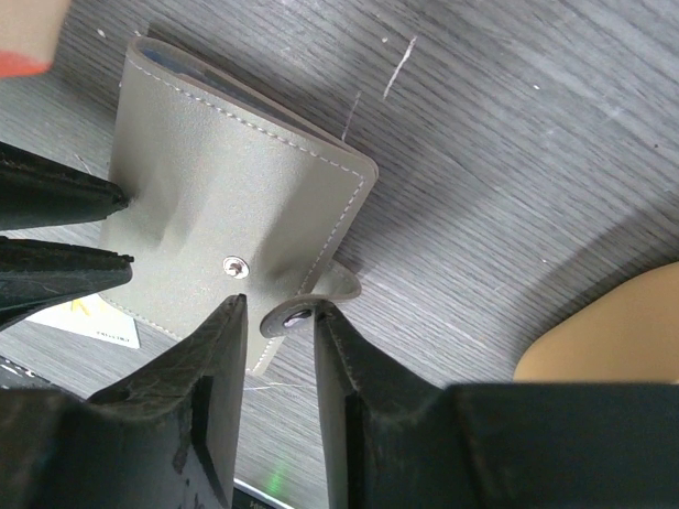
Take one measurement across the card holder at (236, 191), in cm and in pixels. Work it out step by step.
Actual size: about 9.0 cm
Edges: (111, 157), (358, 294)
Size in pixels = sqrt((358 - 111)^2 + (294 - 157)^2) = 282 px
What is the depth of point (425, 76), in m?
0.122
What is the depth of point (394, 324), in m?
0.181
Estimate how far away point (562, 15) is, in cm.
10.6
